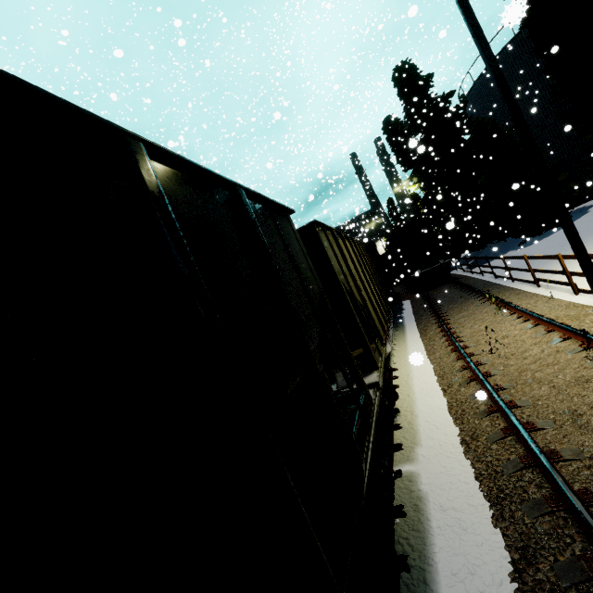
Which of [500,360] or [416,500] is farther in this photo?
[500,360]

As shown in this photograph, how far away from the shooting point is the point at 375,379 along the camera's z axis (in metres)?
4.84

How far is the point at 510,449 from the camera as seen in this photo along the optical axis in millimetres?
4188

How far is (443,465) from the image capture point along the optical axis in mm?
4480

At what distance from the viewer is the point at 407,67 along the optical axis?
21.3 m

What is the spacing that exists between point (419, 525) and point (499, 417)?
241 cm

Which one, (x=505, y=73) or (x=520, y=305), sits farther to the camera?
(x=505, y=73)

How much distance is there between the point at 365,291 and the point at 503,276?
37.5ft

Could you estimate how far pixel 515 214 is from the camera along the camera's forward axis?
65.7 feet

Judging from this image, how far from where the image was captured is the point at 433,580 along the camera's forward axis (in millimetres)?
2984

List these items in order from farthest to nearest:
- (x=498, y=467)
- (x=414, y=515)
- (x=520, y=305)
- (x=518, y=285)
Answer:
(x=518, y=285)
(x=520, y=305)
(x=498, y=467)
(x=414, y=515)

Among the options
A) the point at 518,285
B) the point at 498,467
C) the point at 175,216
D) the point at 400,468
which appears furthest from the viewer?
the point at 518,285

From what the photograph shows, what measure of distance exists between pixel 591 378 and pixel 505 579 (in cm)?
380

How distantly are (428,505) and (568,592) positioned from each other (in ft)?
4.88

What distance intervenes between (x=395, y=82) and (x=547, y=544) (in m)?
29.2

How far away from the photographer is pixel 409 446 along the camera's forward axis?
5.16m

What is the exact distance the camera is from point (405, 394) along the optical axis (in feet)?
23.5

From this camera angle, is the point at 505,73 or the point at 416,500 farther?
the point at 505,73

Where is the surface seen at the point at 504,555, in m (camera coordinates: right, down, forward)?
(2.11, 2.63, 3.01)

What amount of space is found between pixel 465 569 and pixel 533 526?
85 cm

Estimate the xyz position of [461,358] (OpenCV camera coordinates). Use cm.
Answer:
(432, 161, 775)

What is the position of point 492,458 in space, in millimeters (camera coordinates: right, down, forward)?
(2799, 2309, 4234)

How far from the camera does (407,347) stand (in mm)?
10766
